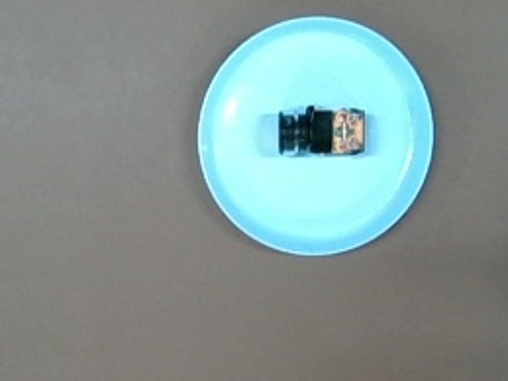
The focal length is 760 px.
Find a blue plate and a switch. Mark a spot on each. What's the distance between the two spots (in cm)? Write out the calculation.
Blue plate: at (263, 199), depth ≈ 62.5 cm
Switch: at (322, 132), depth ≈ 59.2 cm
Difference across the image ≈ 6.6 cm
Depth difference = 62.5 - 59.2 = 3.3 cm
Distance = √(difference across the image² + depth difference²) = √(6.6² + 3.3²) = 7.4 cm
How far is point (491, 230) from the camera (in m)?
0.629
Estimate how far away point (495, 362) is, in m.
0.650
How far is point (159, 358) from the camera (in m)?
0.661
